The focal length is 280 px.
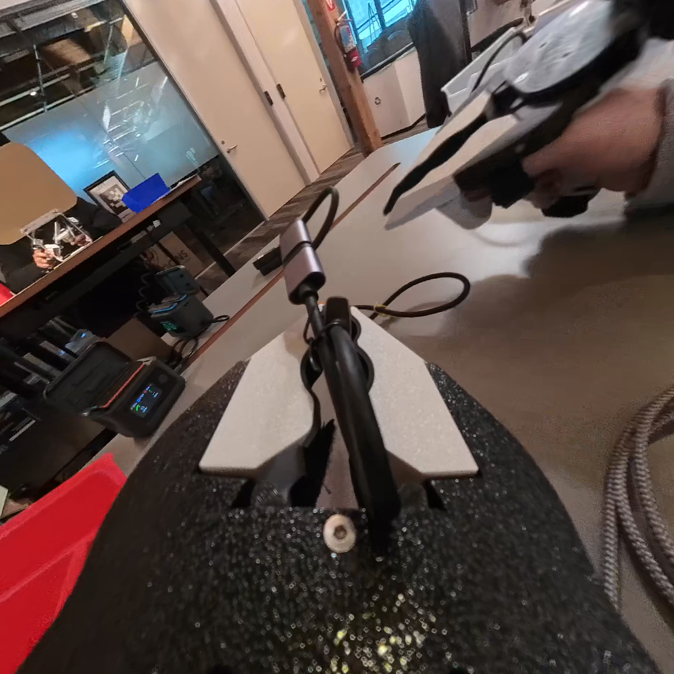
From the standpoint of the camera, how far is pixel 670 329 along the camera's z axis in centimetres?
14.8

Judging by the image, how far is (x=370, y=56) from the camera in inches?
156.39

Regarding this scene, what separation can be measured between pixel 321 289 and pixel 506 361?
22.8 cm

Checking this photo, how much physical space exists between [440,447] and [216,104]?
4.556 metres

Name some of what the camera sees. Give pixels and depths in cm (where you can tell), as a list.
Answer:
- slim dark hub (304, 264): 10.8 cm
- braided grey cable (627, 492)
- red bin (54, 528): 11.7 cm

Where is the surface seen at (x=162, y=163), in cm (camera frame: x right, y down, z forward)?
(-194.4, -193.2, 314.1)

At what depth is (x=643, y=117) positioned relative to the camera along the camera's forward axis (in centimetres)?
15.2

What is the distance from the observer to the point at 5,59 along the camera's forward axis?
233.8cm

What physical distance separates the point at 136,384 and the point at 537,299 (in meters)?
0.368

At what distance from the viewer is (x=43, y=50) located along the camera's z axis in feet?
8.076

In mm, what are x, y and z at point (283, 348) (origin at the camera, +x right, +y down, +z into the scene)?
(-19, 4, 102)

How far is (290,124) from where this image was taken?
3966 millimetres

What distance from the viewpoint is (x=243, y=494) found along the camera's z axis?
0.060 m

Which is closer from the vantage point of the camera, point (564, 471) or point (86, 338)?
point (564, 471)

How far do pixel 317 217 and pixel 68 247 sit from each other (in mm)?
1309

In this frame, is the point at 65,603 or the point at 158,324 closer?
the point at 65,603

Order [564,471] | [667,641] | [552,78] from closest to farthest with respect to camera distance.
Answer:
[667,641] → [564,471] → [552,78]

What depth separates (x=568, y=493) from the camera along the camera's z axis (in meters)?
0.123
